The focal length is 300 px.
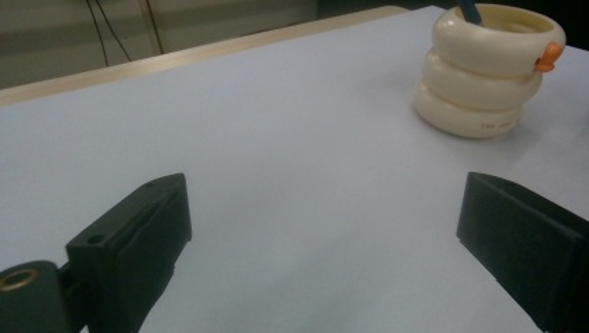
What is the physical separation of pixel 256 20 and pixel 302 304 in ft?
5.70

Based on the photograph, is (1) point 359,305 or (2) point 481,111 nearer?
(1) point 359,305

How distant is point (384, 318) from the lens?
172mm

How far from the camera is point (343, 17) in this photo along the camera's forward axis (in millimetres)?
619

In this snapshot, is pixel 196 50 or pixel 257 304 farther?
pixel 196 50

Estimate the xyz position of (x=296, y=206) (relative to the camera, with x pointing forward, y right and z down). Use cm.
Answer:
(23.1, 0.1, 3.0)

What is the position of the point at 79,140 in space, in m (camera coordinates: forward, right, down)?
(0.282, -0.203, -0.025)

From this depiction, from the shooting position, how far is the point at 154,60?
1.505 feet

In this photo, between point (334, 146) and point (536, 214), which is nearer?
point (536, 214)

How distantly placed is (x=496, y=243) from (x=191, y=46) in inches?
65.20

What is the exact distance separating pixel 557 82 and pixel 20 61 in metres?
1.58

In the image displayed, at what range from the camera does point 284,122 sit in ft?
1.01

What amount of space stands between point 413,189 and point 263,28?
1.70 metres

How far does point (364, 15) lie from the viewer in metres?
0.62

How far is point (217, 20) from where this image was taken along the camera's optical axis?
1.52 metres

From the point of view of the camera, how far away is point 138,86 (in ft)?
1.17

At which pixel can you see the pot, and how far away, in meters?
(486,74), 0.246 meters

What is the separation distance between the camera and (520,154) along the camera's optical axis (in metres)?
0.28
